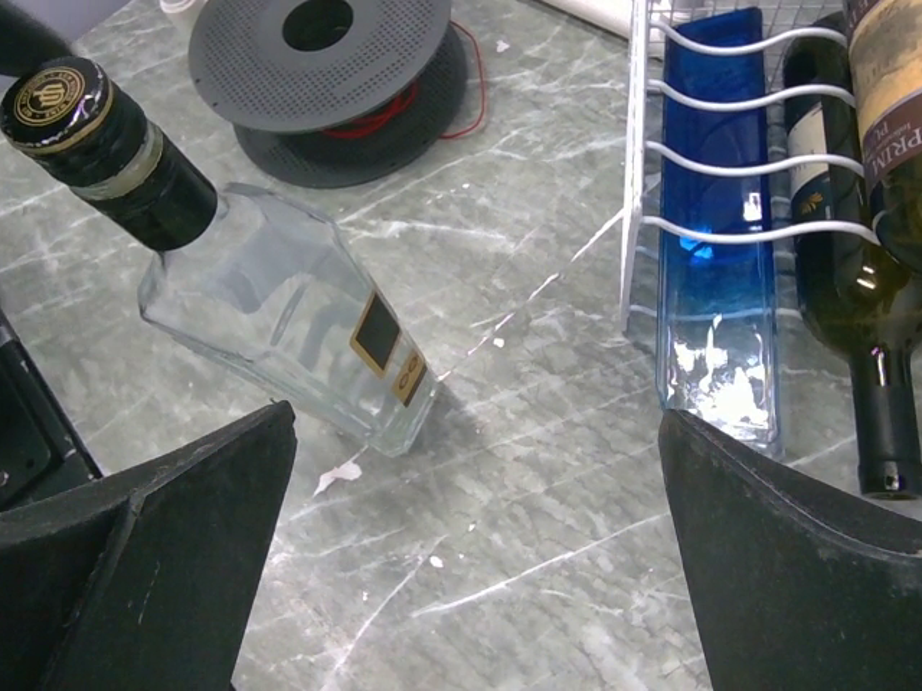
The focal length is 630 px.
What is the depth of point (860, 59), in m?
0.284
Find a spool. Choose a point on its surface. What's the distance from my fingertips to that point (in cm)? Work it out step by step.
Where the fingertips would meet: at (474, 421), depth ≈ 14.9 cm
Spool: at (332, 75), depth ≈ 43.1 cm
Ahead = object depth − fingertip depth = 43.1 − 14.9 = 28.2 cm
Right of the fingertips ≈ -10.9 cm
Down from the fingertips ≈ -20.4 cm
Straight-line distance = √(ahead² + right² + down²) = √(28.2² + (-10.9)² + (-20.4)²) = 36.5 cm
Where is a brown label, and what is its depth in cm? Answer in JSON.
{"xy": [916, 111], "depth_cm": 24.9}
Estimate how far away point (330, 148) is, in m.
0.484
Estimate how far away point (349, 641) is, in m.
0.361
